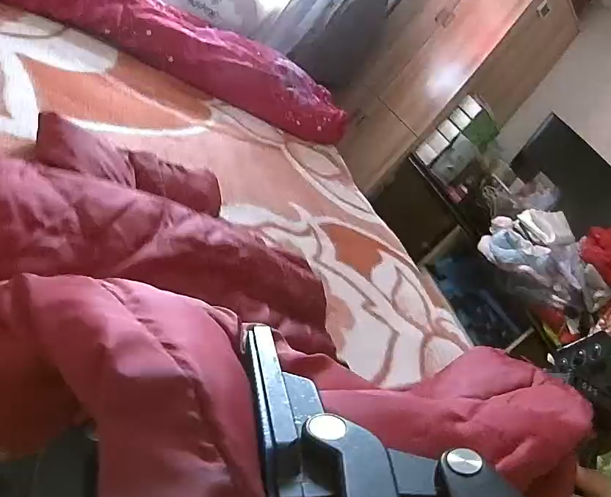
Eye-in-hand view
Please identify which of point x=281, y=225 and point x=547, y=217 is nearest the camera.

Point x=281, y=225.

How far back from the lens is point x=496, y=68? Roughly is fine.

2.1 m.

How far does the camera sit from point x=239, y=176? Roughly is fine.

0.8 m.

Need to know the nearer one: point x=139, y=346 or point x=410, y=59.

Point x=139, y=346.

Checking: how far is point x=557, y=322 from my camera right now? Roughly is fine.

1.6 m.

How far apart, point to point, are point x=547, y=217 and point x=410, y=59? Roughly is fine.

1.2 m.

